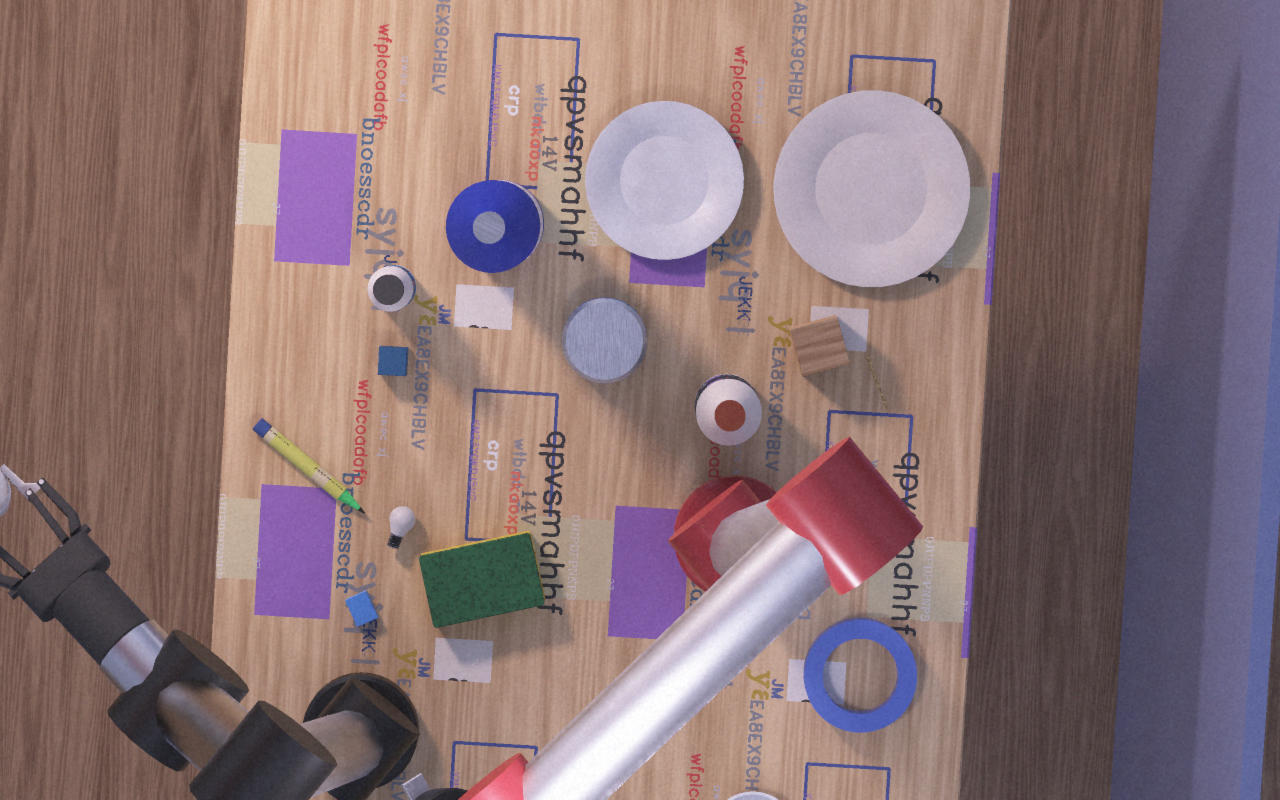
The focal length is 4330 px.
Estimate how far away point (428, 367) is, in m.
4.342
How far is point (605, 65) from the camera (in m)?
4.326
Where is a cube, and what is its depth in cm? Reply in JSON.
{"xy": [393, 360], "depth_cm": 431.4}
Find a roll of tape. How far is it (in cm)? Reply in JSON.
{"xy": [875, 714], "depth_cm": 433.6}
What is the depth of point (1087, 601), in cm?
528.0
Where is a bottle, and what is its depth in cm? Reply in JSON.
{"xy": [494, 225], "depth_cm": 402.4}
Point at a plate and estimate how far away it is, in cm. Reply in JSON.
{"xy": [664, 180], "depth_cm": 432.8}
